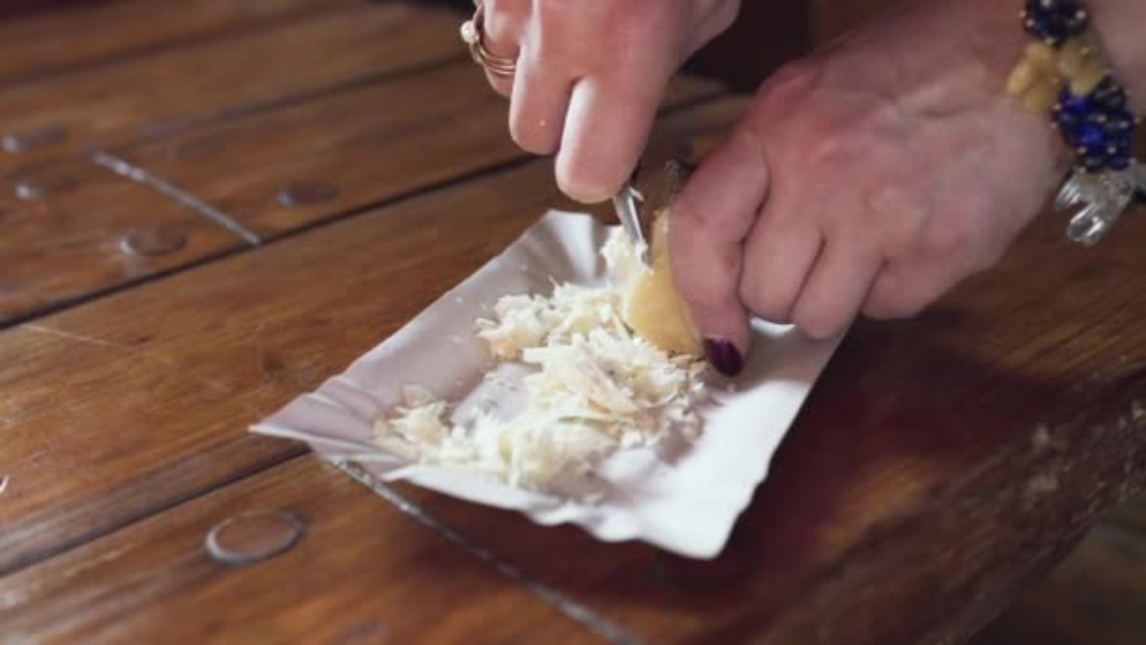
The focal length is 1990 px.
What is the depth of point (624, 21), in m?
0.653
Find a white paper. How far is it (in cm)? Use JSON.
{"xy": [630, 478], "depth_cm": 61.1}
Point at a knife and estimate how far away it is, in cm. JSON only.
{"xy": [632, 219], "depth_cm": 68.2}
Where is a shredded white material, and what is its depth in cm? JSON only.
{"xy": [560, 395], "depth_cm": 65.1}
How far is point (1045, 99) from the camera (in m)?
0.650
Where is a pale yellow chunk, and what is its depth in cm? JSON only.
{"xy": [658, 298], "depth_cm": 67.6}
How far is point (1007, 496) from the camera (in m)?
0.614
